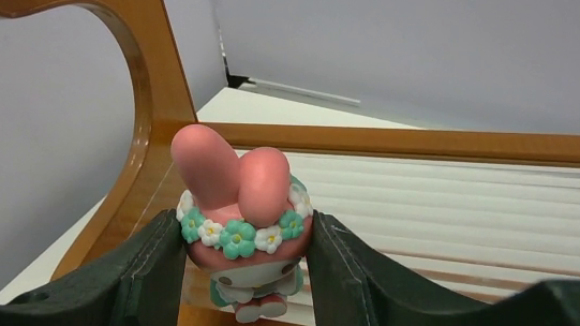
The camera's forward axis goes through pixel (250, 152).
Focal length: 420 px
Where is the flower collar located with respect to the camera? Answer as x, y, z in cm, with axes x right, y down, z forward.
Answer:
[-0.4, 2.4, 11.8]
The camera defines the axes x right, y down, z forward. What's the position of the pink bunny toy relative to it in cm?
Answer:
[-0.2, 1.7, 11.9]
